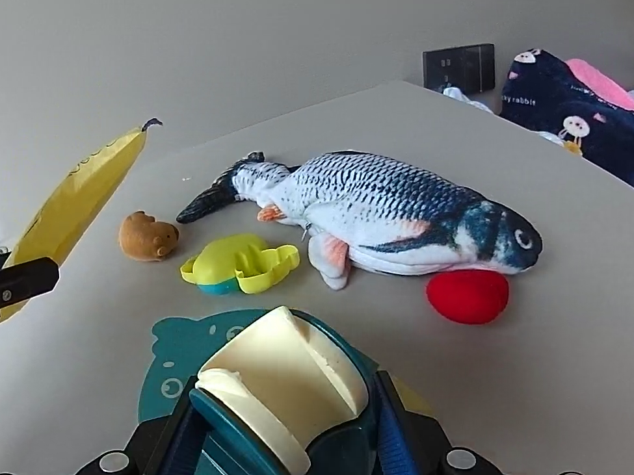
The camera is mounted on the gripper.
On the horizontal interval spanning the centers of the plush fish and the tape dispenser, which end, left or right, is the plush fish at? Right
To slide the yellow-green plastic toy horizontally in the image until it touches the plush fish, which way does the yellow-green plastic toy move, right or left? Right
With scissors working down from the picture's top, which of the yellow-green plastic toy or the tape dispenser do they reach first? The yellow-green plastic toy
